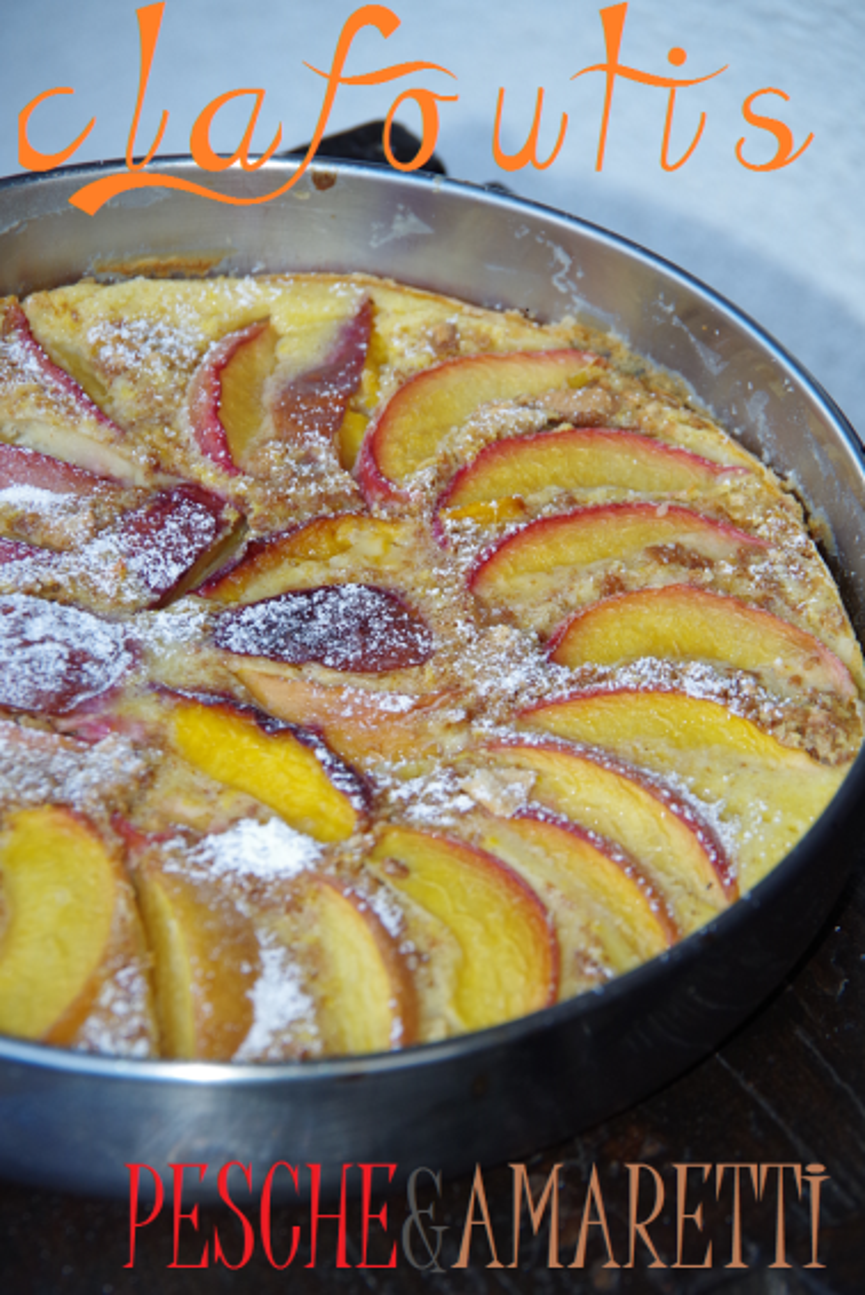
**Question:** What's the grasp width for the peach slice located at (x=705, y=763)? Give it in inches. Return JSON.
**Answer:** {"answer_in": 0.7}

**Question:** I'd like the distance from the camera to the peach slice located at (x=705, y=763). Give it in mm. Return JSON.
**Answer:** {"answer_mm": 370}

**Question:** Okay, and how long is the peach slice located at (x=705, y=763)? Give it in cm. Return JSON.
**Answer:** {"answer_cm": 6.2}

